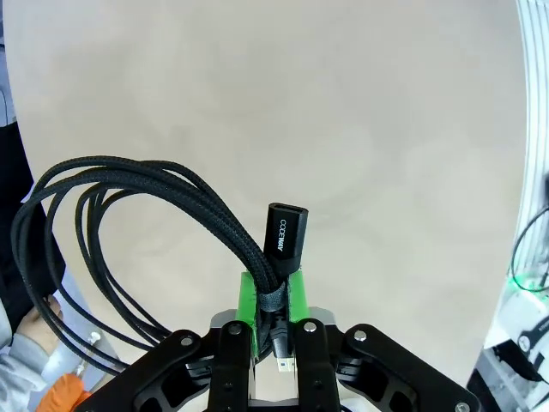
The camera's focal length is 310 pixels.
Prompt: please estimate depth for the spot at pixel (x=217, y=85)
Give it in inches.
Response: 10.4 in

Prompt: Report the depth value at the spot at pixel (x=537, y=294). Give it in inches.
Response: 20.4 in

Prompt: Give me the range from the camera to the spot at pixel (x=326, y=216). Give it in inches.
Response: 12.6 in

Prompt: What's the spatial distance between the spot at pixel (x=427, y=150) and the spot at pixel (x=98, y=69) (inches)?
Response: 13.6 in

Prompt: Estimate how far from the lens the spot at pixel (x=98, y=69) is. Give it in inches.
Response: 9.8 in

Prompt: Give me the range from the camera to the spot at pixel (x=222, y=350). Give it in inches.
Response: 3.8 in

